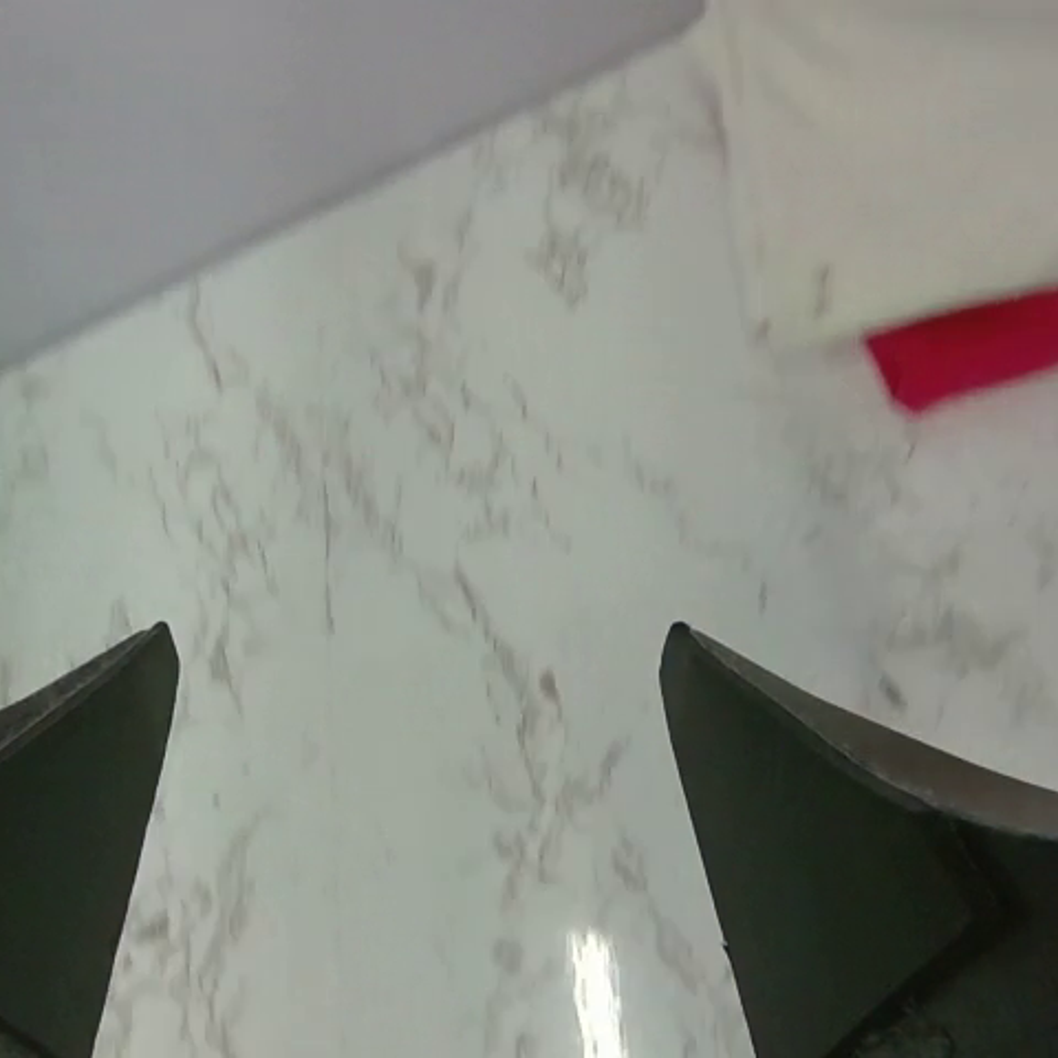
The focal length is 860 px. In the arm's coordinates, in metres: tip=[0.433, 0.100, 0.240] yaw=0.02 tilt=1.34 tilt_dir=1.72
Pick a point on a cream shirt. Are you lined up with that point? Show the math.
Cream shirt: at (895, 153)
Where the gripper would land if lowered straight down: (714, 800)
Gap right in the picture ≈ 0.111 m
Gap up in the picture ≈ 0.208 m
Picture right, in the arm's axes = (cos(yaw), sin(yaw)) = (cos(0.02), sin(0.02)) = (1.000, 0.020)
Picture up, in the arm's axes = (-sin(yaw), cos(yaw)) = (-0.020, 1.000)
Move = gap right × picture right + gap up × picture up = 0.111 × (1.000, 0.020) + 0.208 × (-0.020, 1.000) = (0.107, 0.210) m
Target = tip + move = (0.433, 0.100) + (0.107, 0.210) = (0.540, 0.310) m
Length of the move = √(0.107² + 0.210²) = 0.236 m
Lined up (within 0.02 m)? 0.236 ≥ 0.02, so no
